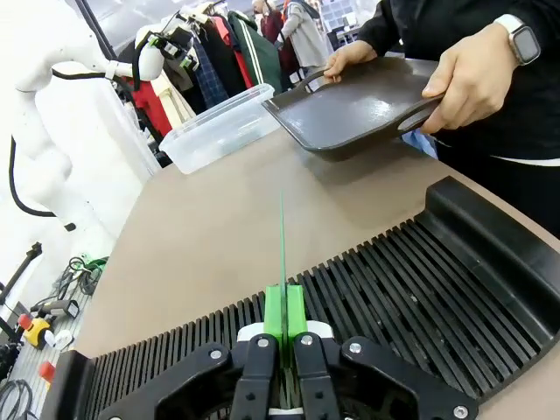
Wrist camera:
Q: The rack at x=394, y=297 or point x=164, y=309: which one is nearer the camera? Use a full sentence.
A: Of point x=164, y=309 and the rack at x=394, y=297, the one nearer the lens is the rack at x=394, y=297.
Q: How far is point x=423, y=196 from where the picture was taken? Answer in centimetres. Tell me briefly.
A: Looking through the camera, point x=423, y=196 is about 34.0 cm away.
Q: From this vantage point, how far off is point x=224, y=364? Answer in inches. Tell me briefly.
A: In camera coordinates, point x=224, y=364 has a depth of 3.7 in.
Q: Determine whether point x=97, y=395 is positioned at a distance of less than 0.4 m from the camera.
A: yes
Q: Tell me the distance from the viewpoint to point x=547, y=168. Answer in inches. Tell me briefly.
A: The distance between the lens and point x=547, y=168 is 13.6 in.
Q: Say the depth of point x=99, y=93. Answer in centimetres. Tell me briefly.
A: Point x=99, y=93 is at a depth of 175.6 cm.
